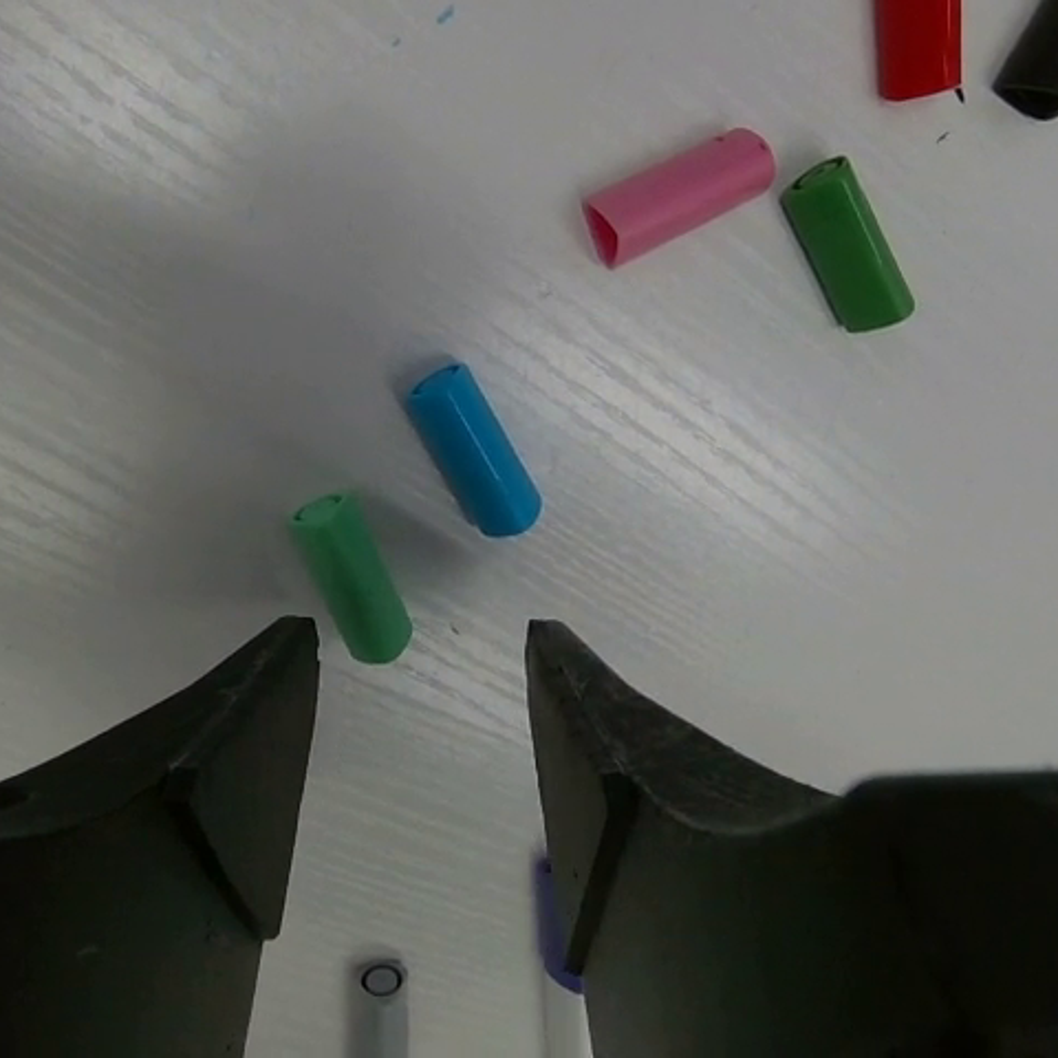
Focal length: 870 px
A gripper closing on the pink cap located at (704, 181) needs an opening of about 0.5 in.
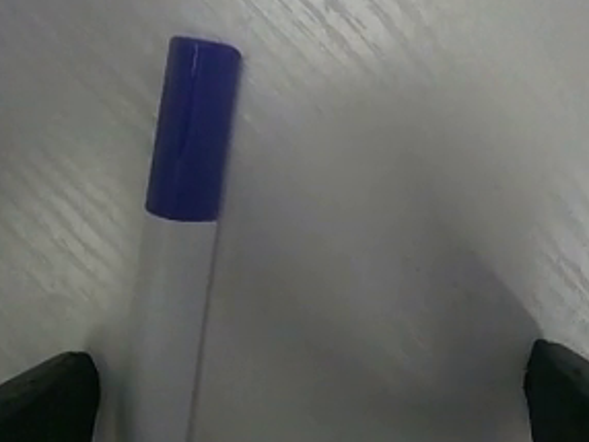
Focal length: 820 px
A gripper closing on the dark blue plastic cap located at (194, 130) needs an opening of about 0.5 in.
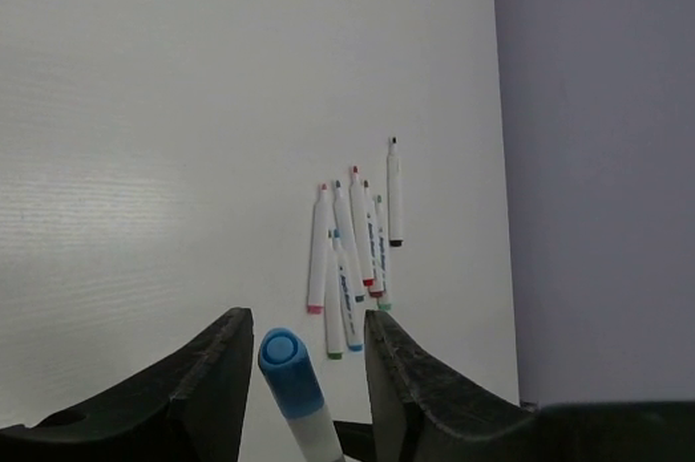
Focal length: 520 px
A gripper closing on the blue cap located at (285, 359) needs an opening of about 0.5 in.
